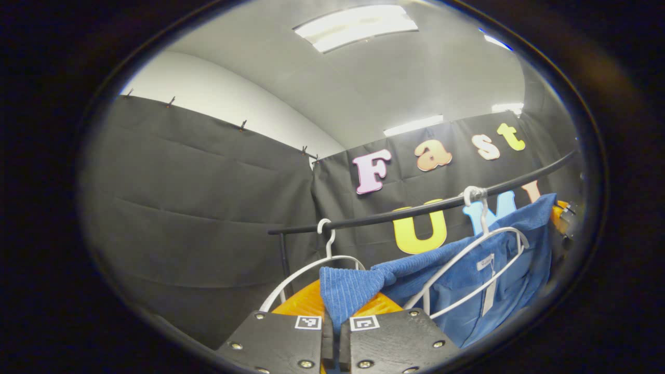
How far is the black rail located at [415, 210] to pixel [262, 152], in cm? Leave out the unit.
102.3
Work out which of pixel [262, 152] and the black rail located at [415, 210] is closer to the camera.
black rail located at [415, 210]
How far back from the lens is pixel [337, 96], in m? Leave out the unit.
1.769
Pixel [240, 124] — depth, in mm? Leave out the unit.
1053
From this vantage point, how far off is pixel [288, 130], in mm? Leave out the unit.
1607
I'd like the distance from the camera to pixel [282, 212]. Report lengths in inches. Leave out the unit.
38.1
